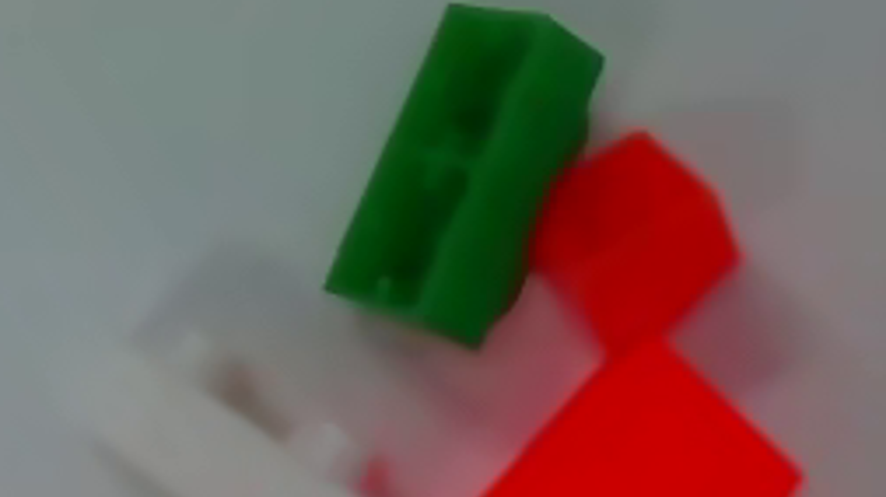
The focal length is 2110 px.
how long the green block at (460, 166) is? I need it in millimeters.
Roughly 32 millimeters

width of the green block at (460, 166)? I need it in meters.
Roughly 0.016 meters

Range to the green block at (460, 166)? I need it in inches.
Roughly 8.0 inches

